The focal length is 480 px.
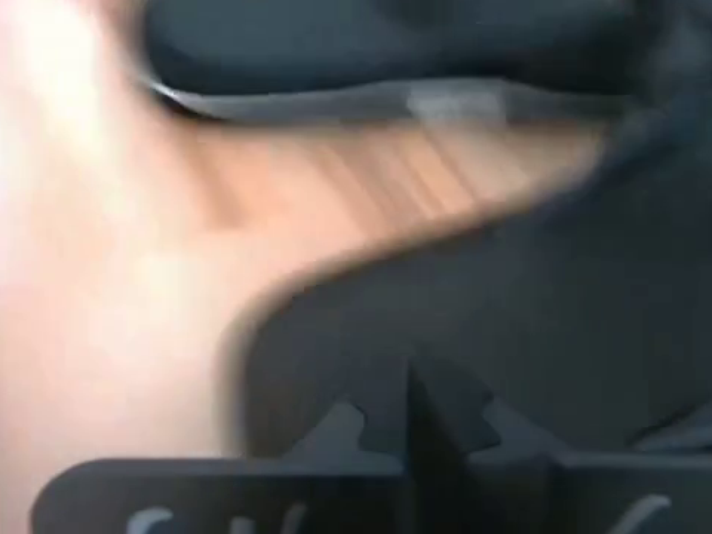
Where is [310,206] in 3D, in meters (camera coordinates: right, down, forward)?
(-0.015, -0.020, 0.160)

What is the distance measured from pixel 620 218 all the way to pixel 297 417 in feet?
0.398

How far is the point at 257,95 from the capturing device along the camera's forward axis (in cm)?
16.4

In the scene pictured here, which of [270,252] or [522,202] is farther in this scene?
[522,202]

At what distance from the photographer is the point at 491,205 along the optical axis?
172 mm

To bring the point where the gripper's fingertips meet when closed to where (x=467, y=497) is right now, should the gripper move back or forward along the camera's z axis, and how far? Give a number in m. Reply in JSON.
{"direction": "back", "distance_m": 0.049}

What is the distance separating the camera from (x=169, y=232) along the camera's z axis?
0.146 m

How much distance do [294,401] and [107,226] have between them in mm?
77

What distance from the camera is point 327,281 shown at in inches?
5.69

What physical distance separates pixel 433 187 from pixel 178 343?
0.101 m

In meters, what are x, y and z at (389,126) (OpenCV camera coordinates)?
(0.013, -0.054, 0.185)

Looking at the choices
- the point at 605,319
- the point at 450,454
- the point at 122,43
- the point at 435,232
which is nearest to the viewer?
the point at 450,454

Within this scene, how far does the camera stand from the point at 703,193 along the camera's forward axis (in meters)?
0.168

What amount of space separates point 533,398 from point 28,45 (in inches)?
8.25

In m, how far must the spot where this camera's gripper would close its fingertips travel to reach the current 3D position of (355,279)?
0.039

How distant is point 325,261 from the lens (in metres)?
0.150

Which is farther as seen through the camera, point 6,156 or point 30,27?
point 30,27

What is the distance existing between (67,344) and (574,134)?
19.9cm

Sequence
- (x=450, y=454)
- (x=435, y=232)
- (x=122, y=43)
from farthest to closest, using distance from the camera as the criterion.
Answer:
(x=122, y=43) > (x=435, y=232) > (x=450, y=454)

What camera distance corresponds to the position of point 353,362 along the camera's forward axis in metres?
0.130

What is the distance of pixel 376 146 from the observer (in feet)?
0.588

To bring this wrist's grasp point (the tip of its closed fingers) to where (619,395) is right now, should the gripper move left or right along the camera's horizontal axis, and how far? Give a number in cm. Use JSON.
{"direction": "right", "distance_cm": 6.1}

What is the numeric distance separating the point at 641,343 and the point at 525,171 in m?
0.077

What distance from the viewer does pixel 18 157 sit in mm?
151

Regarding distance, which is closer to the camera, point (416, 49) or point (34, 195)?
point (34, 195)

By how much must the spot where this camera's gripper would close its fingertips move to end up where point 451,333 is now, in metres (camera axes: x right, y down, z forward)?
(0.015, 0.000, 0.027)

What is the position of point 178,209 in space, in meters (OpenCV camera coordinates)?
(-0.055, -0.018, 0.151)
